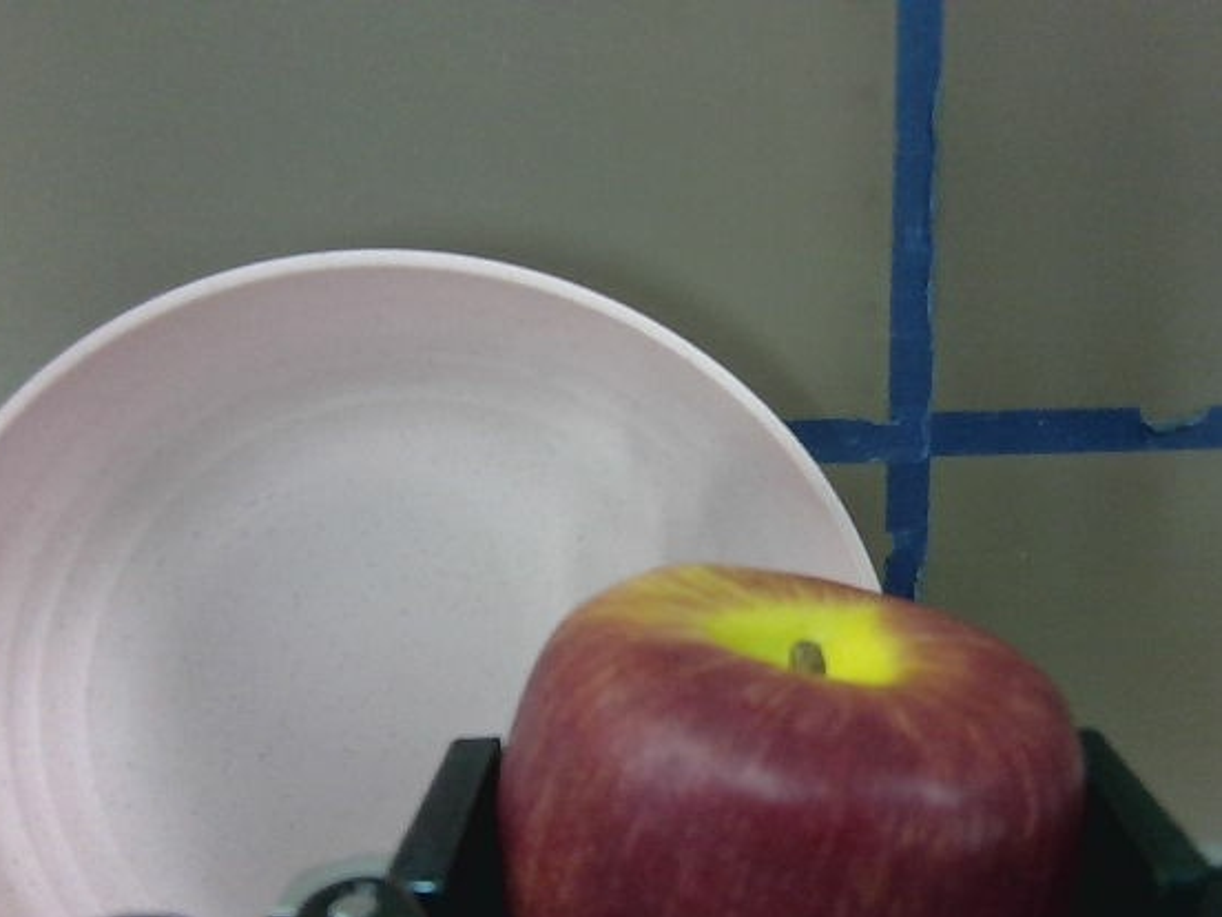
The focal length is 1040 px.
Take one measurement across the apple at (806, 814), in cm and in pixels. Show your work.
True size: about 6.7 cm
Opposite edges: (499, 814), (1081, 814)
Apparent size = 1081 - 499 = 582 px
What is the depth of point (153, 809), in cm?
22.0
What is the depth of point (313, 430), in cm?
21.0
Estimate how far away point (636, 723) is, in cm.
11.0
